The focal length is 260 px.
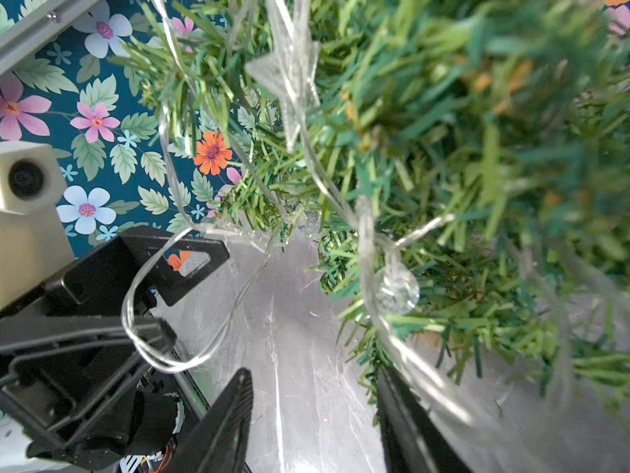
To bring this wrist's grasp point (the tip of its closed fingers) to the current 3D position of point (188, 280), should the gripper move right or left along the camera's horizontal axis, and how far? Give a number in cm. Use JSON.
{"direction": "left", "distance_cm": 9.6}

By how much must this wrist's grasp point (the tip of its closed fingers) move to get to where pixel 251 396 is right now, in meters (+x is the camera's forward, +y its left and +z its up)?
(0.008, 0.022, -0.010)

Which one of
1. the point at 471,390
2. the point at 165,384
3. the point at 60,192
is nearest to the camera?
the point at 60,192

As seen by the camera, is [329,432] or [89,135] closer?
[329,432]

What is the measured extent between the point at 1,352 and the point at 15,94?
0.501 m

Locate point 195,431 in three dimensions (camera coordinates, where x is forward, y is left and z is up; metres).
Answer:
(0.071, 0.032, -0.049)

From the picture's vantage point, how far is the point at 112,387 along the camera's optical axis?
0.127 meters

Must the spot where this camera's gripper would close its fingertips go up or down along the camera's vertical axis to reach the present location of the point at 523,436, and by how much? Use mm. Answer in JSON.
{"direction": "down", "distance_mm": 104}

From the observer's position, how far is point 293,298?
1.299 feet

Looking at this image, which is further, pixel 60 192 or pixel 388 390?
pixel 60 192

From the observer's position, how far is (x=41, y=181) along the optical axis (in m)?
0.149

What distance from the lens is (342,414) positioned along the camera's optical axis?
29.1 cm

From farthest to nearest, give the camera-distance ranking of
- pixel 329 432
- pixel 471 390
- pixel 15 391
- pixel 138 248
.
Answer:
pixel 329 432 → pixel 471 390 → pixel 138 248 → pixel 15 391

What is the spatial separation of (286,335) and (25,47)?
1.802ft

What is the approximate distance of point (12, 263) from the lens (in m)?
0.141

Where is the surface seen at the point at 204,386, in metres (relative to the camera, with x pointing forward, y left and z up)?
(0.385, 0.161, -0.203)

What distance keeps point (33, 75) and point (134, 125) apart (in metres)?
0.144

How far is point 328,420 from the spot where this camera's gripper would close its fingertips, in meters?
0.242

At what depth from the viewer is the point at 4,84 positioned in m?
0.382

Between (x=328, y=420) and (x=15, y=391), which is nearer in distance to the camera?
(x=15, y=391)

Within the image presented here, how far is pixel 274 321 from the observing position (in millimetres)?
389

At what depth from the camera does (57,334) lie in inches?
4.57

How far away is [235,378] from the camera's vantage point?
90 mm

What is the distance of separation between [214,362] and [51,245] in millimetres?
294

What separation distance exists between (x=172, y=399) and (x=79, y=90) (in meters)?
0.502

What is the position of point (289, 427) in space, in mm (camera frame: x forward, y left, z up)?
(307, 29, -204)

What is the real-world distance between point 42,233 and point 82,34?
0.475 meters
